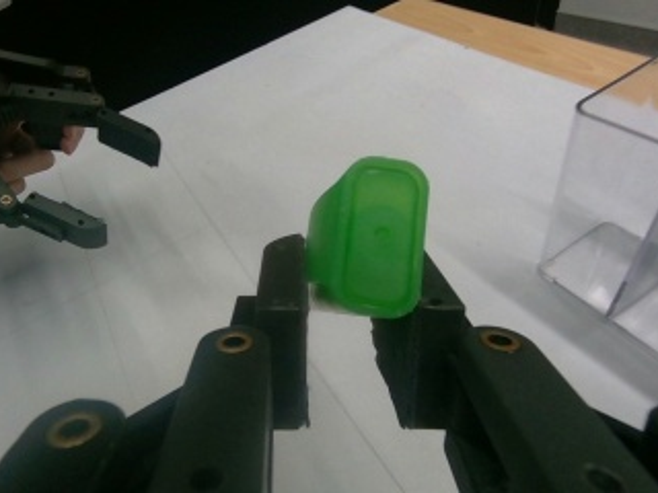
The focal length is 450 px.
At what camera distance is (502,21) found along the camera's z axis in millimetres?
505

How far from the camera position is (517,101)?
36.1cm

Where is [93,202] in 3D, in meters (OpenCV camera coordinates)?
(-0.202, -0.038, 0.369)

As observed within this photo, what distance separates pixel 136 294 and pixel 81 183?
0.17m

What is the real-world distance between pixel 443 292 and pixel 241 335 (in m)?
0.04

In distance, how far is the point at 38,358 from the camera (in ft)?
0.88

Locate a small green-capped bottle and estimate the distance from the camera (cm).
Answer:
(369,241), 7.7 cm

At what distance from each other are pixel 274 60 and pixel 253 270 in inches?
11.75

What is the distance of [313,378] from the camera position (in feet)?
0.76

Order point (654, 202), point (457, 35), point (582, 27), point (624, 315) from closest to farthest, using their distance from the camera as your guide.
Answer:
point (654, 202) → point (624, 315) → point (457, 35) → point (582, 27)

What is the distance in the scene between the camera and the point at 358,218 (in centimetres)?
7.7

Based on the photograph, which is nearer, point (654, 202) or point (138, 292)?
point (654, 202)

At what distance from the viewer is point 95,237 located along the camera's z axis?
22.0 cm

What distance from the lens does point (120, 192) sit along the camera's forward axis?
1.227ft

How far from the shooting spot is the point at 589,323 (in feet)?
0.74

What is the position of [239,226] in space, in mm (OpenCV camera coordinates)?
(-65, -14, 320)

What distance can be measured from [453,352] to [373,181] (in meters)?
0.03

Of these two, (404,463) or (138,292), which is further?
(138,292)
